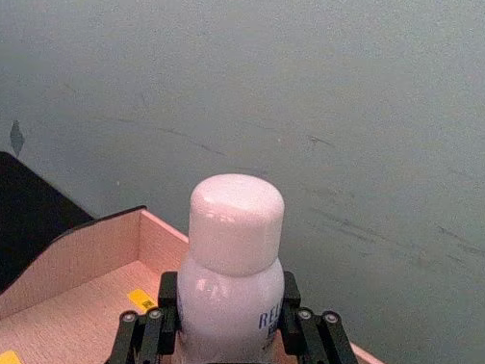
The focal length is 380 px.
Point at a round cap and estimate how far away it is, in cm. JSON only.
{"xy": [236, 215], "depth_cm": 12.1}
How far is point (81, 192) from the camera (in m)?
0.628
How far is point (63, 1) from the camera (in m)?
0.537
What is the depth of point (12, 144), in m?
0.796
